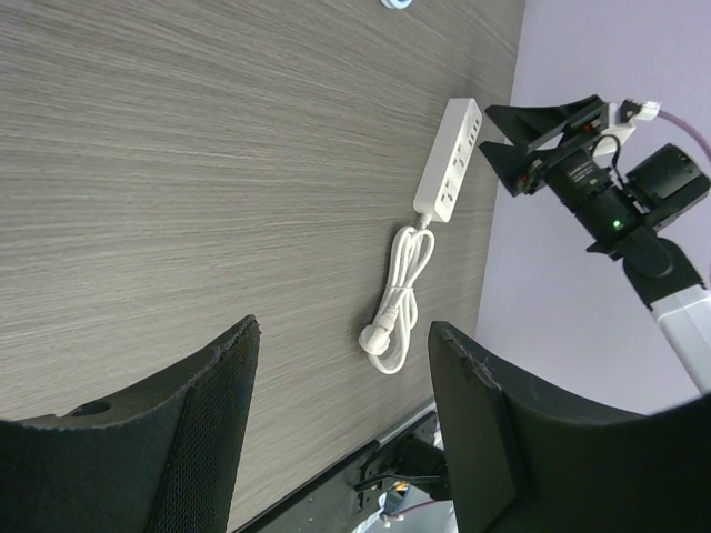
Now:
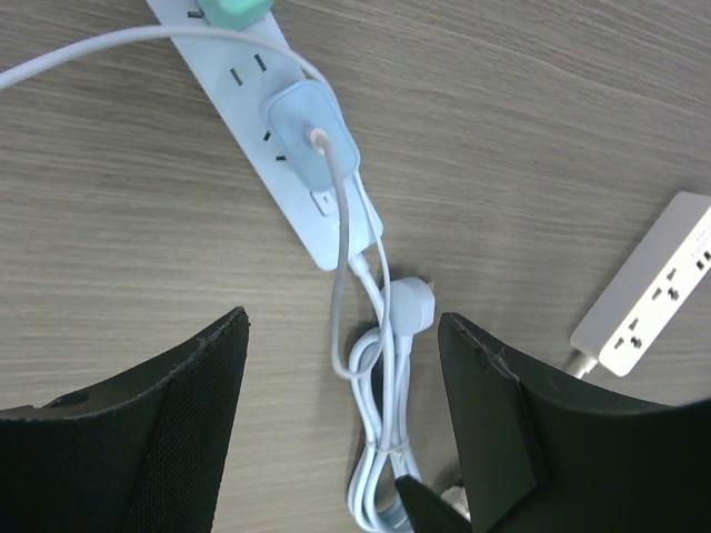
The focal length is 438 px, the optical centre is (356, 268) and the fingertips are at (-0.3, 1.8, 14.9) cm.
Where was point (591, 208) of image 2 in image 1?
[413, 102]
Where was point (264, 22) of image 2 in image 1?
out of view
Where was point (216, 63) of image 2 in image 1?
out of view
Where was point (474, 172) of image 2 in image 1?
[353, 69]
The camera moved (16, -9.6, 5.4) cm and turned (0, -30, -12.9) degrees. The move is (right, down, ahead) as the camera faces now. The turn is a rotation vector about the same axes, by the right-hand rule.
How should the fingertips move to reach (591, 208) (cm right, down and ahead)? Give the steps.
In image 1: (413, 102)
Lens distortion: small
With the camera's turn undone = (413, 102) rotated by (0, 30, 12.9) degrees = (741, 108)
Disparity in x = 741 − 591 = 150 px
Pixels from centre = 741 − 356 = 385 px
Depth = (focal length × move right − pixels from centre × move ahead) / disparity = (438 × 16 − 385 × 5.4) / 150 = (7008 − 2079) / 150 = 4929 / 150 = 32.9 cm
Right of the camera ≈ 17.8 cm
Down from the camera ≈ -4.6 cm
Offset = (right, down, depth) − fingertips = (17.8, -4.6, 32.9) − (-0.3, 1.8, 14.9) = (18.1, -6.4, 18.0) cm
If I closed now, would that point be between the fingertips? no
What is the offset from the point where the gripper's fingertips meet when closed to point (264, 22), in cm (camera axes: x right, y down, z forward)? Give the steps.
In image 1: out of view, so can't triangulate
Depth ≈ 19.4 cm
Right of the camera = (x − centre x) × depth / focal length = (264 − 356) × 19.4 / 438 = -4.1 cm
Down from the camera = (y − centre y) × depth / focal length = (22 − 268) × 19.4 / 438 = -10.9 cm
Offset = (right, down, depth) − fingertips = (-4.1, -10.9, 19.4) − (-0.3, 1.8, 14.9) = (-3.8, -12.7, 4.5) cm
If I closed now, would that point be between the fingertips? no
